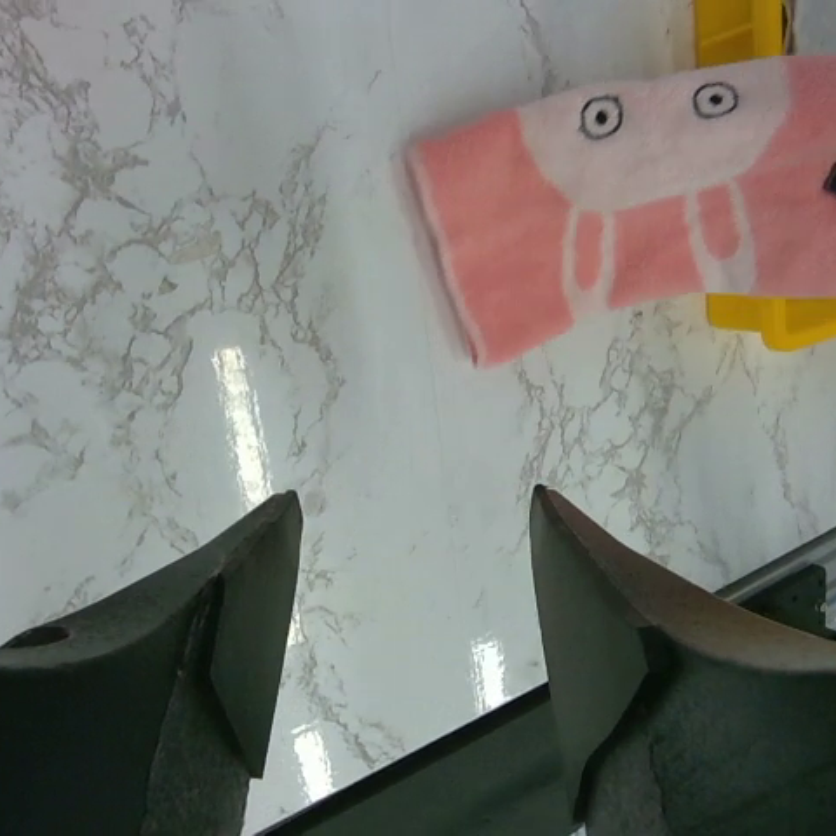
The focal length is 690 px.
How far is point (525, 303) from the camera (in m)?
0.37
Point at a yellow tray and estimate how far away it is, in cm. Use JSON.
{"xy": [735, 30], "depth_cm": 40.6}
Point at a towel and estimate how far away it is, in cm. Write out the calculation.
Location: (580, 201)
Opposite edges: (668, 77), (707, 291)
Span in pixels = √((707 - 668)² + (291 - 77)²) = 218 px
True span ≈ 10.5 cm
Depth = focal length · true span / span in pixels = 690 · 10.5 / 218 = 33.2 cm
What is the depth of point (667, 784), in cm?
6.8
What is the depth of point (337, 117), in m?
0.33
